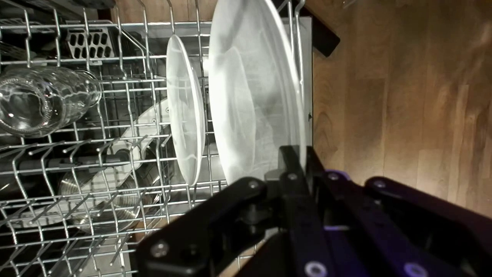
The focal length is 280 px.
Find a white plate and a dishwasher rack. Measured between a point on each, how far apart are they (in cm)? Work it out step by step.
White plate: at (186, 112), depth ≈ 42.3 cm
Dishwasher rack: at (72, 252), depth ≈ 49.3 cm
Difference across the image ≈ 32.1 cm
Depth difference = 49.3 − 42.3 = 7.0 cm
Straight-line distance = √(difference across the image² + depth difference²) = √(32.1² + 7.0²) = 32.9 cm
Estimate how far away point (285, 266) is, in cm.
8.0
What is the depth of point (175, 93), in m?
0.439
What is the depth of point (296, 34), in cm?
33.2
